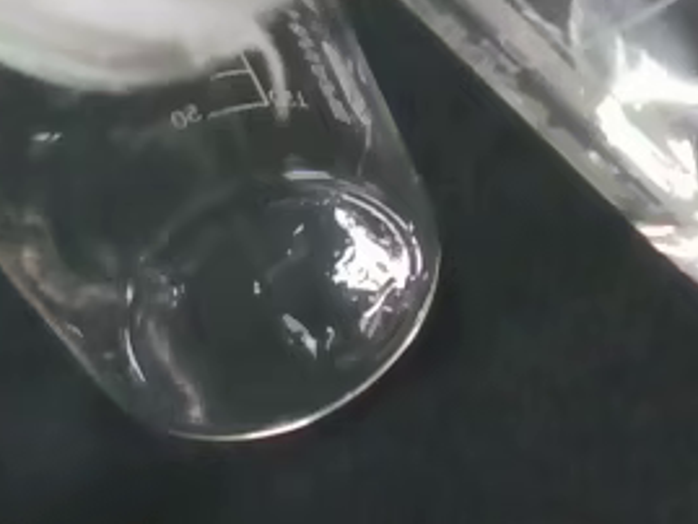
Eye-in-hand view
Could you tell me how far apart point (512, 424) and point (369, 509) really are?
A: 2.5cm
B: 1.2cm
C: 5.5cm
A: 2.5cm
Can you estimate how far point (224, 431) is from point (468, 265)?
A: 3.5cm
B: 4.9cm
B: 4.9cm
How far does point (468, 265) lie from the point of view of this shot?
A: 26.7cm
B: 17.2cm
A: 26.7cm
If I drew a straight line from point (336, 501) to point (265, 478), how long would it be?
1.3cm.
